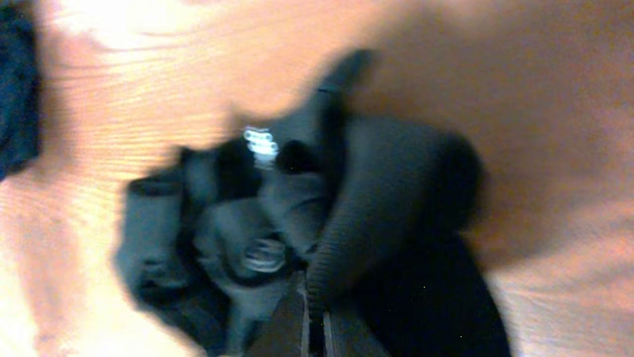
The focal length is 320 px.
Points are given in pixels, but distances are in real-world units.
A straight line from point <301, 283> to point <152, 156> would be 324mm long.
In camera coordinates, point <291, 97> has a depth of 255mm.
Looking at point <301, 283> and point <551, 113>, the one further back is point <551, 113>.
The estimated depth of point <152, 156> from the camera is 352mm.
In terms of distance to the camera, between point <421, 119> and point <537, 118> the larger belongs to point <421, 119>.
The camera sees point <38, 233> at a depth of 517mm.
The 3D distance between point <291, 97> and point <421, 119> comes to 103mm.
